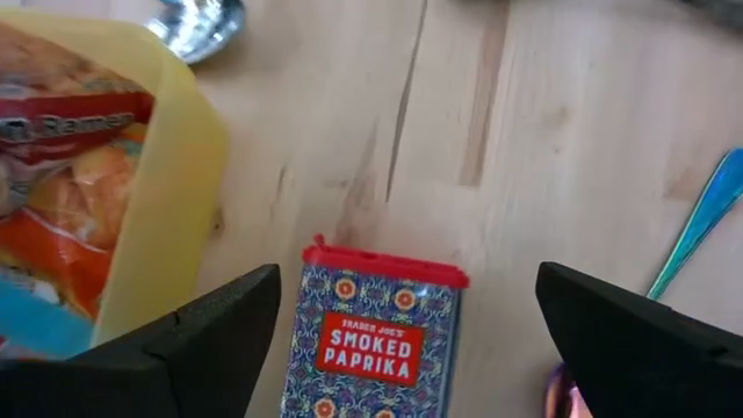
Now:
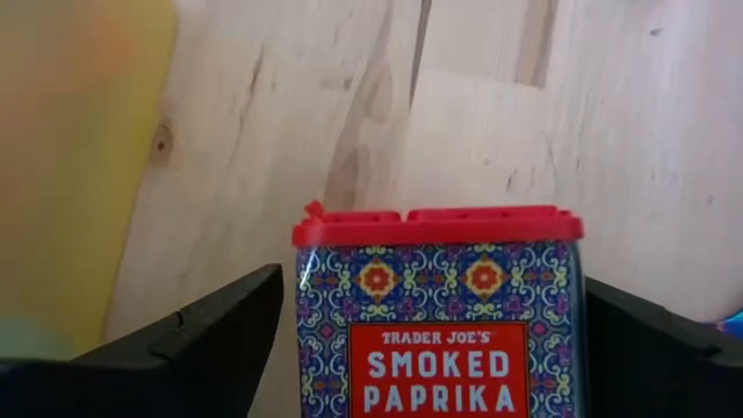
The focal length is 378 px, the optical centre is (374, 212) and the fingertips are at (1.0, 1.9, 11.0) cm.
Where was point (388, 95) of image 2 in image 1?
[371, 193]
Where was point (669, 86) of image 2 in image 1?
[567, 192]
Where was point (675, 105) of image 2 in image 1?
[570, 203]
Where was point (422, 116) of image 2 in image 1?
[395, 208]
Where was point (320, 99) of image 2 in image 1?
[325, 194]
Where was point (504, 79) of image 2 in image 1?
[451, 184]
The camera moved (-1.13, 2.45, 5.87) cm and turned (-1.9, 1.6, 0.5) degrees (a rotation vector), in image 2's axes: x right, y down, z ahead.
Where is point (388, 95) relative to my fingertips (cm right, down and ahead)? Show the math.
Same point in image 1: (371, 193)
Lens distortion: small
With the camera's turn undone = (371, 193) rotated by (1.9, -1.6, -0.5) degrees = (360, 180)
Parallax in y = 180 - 95 = 85 px
Pixels from centre = 180 - 212 = -32 px
Depth = (focal length * move down - pixels from centre * move ahead) / parallax = (378 * 2.45 - (-32) * 5.87) / 85 = (926.1 - (-187.84)) / 85 = 1113.94 / 85 = 13.1 cm
Right of the camera = (x - centre x) * depth / focal length = (388 - 374) * 13.1 / 378 = 0.5 cm
Down from the camera = (y - centre y) * depth / focal length = (95 - 212) * 13.1 / 378 = -4.1 cm
Offset = (right, down, depth) - fingertips = (0.5, -4.1, 13.1) - (1.0, 1.9, 11.0) = (-0.5, -6.0, 2.1) cm
Between the fingers? no
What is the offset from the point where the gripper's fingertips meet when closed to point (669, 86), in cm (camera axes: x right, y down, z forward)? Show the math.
Same point in image 1: (567, 192)
Lens distortion: small
With the camera's turn undone = (567, 192) rotated by (1.9, -1.6, -0.5) degrees = (554, 178)
Parallax in x = 554 - 669 = -115 px
Pixels from centre = 554 - 374 = 180 px
Depth = (focal length * move right - pixels from centre * move ahead) / parallax = (378 * (-1.13) - 180 * 5.87) / (-115) = (-427.14 - 1056.6) / (-115) = -1483.74 / (-115) = 12.9 cm
Right of the camera ≈ 10.2 cm
Down from the camera ≈ -4.4 cm
Offset = (right, down, depth) - fingertips = (10.2, -4.4, 12.9) - (1.0, 1.9, 11.0) = (9.2, -6.3, 1.9) cm
Between the fingers? no
